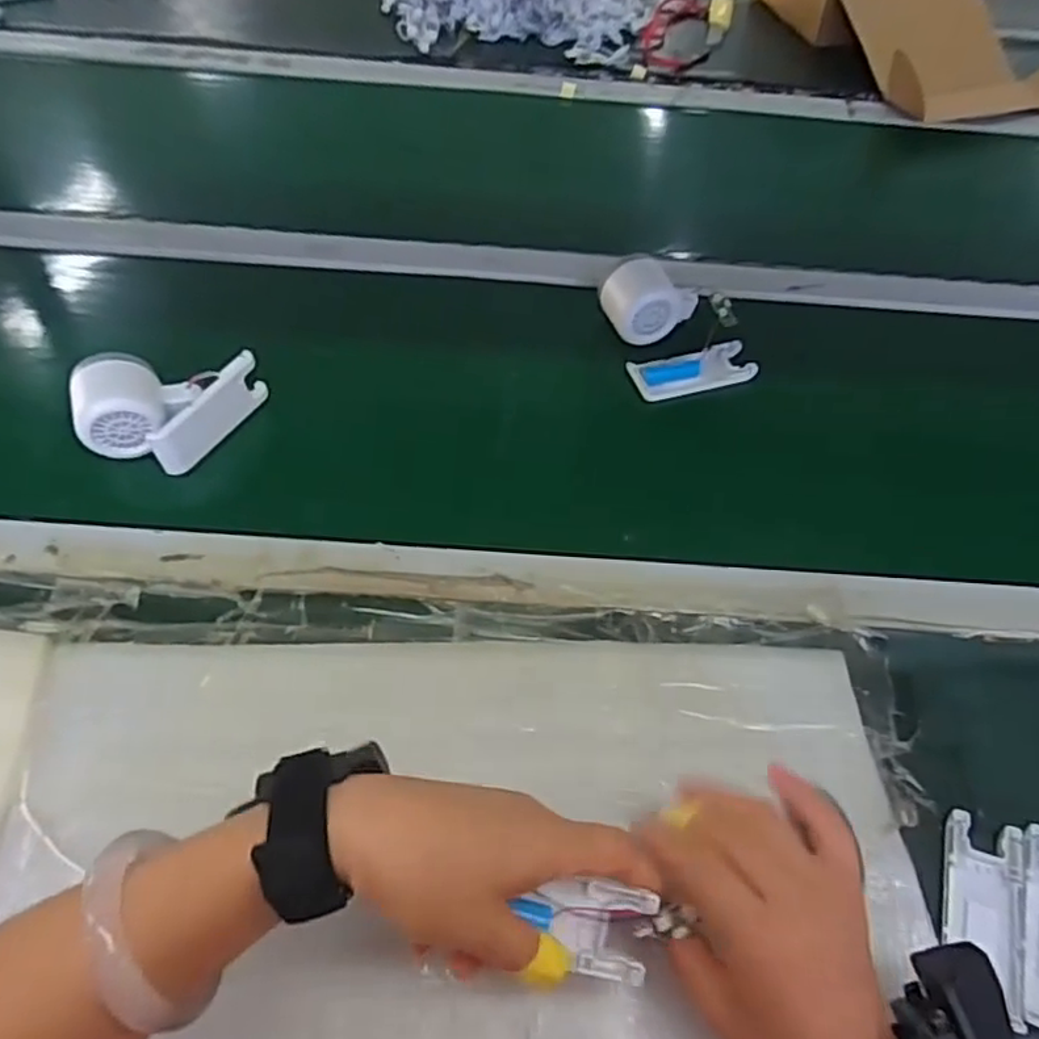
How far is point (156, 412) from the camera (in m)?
0.535
